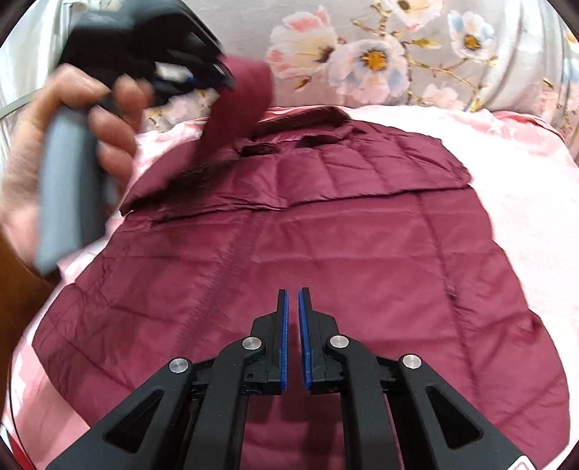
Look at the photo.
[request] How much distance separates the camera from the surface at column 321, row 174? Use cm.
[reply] Around 28.8 centimetres.
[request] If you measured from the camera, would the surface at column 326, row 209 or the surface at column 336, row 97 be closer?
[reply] The surface at column 326, row 209 is closer.
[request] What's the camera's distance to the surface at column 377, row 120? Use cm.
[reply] Estimated at 46.0 centimetres.
